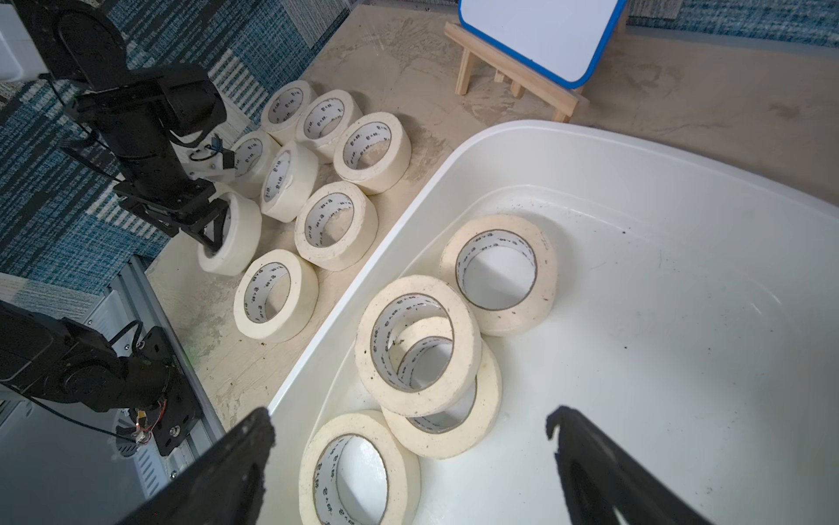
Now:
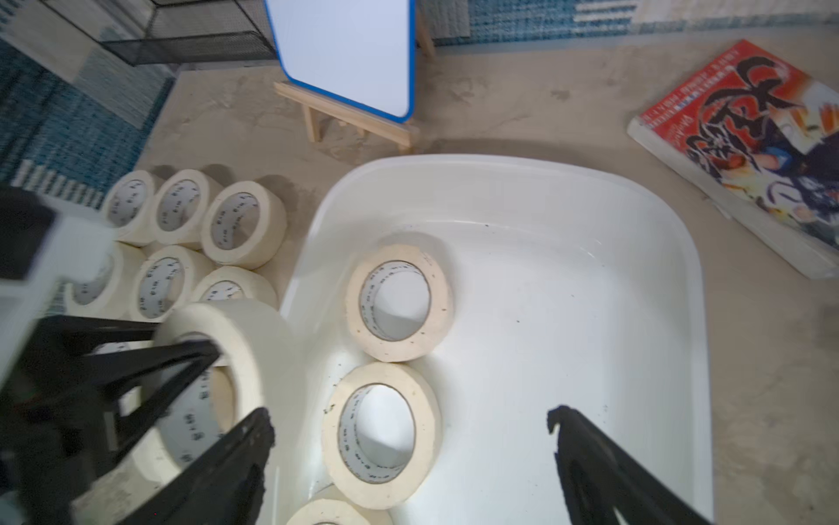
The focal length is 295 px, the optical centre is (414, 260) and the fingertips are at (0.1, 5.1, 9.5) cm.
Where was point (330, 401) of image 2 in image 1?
[400, 336]
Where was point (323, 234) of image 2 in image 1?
[444, 181]
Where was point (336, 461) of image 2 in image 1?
[389, 392]
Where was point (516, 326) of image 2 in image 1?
[622, 350]
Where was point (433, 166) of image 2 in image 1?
[592, 141]
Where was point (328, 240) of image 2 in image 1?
[446, 189]
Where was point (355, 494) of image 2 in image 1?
[397, 427]
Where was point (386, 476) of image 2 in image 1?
[429, 428]
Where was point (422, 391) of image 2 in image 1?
[493, 368]
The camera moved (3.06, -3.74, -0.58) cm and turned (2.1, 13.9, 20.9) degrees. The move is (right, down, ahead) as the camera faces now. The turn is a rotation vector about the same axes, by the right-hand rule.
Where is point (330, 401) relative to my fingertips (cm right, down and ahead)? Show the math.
In image 1: (400, 336)
Lens distortion: small, but non-square pixels can throw off triangulation
Depth ~ 30.4 cm
Right of the camera ~ -8.7 cm
Down from the camera ~ 13.6 cm
Offset = (right, down, depth) - fingertips = (-8.7, 13.6, 30.4) - (0.1, 5.1, 9.5) = (-8.8, 8.5, 20.9) cm
Would the fingertips close on that exact spot? no
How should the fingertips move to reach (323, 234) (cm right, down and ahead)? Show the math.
In image 1: (444, 181)
Lens distortion: small, but non-square pixels can throw off triangulation
Depth ~ 31.5 cm
Right of the camera ~ -9.7 cm
Down from the camera ~ -2.6 cm
Offset = (right, down, depth) - fingertips = (-9.7, -2.6, 31.5) - (0.1, 5.1, 9.5) = (-9.8, -7.7, 22.0) cm
Would the fingertips close on that exact spot? no
